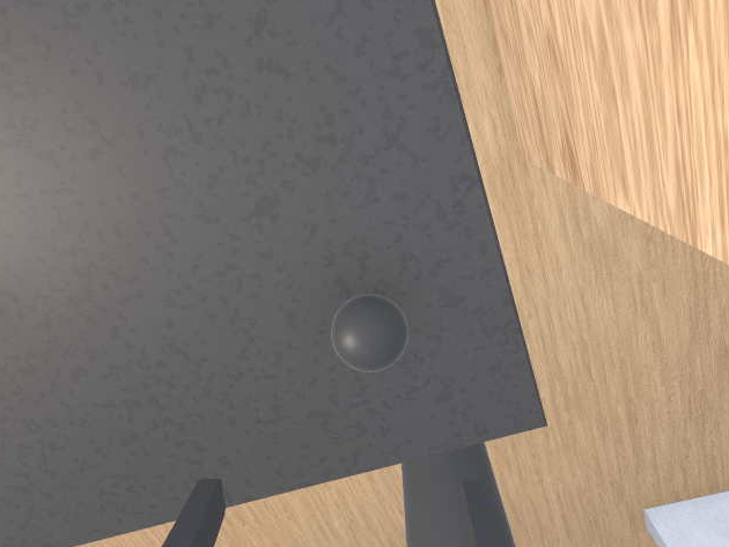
What's the depth to the ball at 369,333 in cm? Answer in a sentence. -> By my estimate, the ball at 369,333 is 22.5 cm from the camera.
Distance of the spot at pixel 536,313 relative to the ball at 369,333 in cm? Answer in a sentence. -> The distance separating the ball at 369,333 and the spot at pixel 536,313 is roughly 97.4 cm.
How far into the scene is the spot at pixel 459,149, counting from the camera in cm? Answer in a sentence. -> The distance from the camera to the spot at pixel 459,149 is 22.8 cm.
How much extra distance from the camera does the spot at pixel 536,313 have compared with the spot at pixel 652,26 in cm? Answer in a sentence. -> The offset in depth of the spot at pixel 536,313 relative to the spot at pixel 652,26 is 70.4 cm.
Does the spot at pixel 679,526 lie farther from the camera than the spot at pixel 58,187? True or false? -> true
What's the camera's distance to the spot at pixel 402,2 in cm? Answer in a sentence. -> Looking through the camera, the spot at pixel 402,2 is about 20.3 cm away.
distance camera the spot at pixel 362,442
Report lengths in cm. Answer in a sentence. -> The z-distance from the camera to the spot at pixel 362,442 is 30.5 cm.
Distance of the spot at pixel 652,26 relative to the spot at pixel 459,149 in cm? Answer in a sentence. -> The 3D distance between the spot at pixel 459,149 and the spot at pixel 652,26 comes to 30.8 cm.
